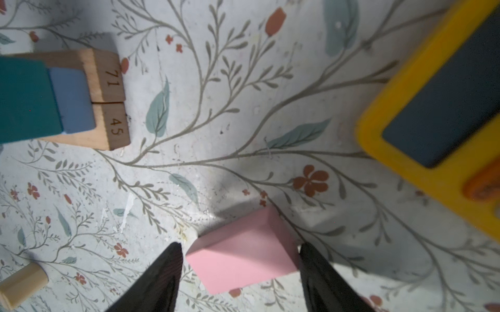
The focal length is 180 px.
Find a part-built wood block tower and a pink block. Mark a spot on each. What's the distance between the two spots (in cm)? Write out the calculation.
Part-built wood block tower: at (98, 62), depth ~ 8.9 cm
Pink block: at (245, 254), depth ~ 9.2 cm
Difference across the image ~ 12.0 cm
Depth difference = 9.2 - 8.9 = 0.3 cm
Straight-line distance = sqrt(difference across the image**2 + depth difference**2) = sqrt(12.0**2 + 0.3**2) = 12.0 cm
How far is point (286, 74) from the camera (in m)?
0.077
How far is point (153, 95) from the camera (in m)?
0.099
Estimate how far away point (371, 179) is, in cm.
7.8
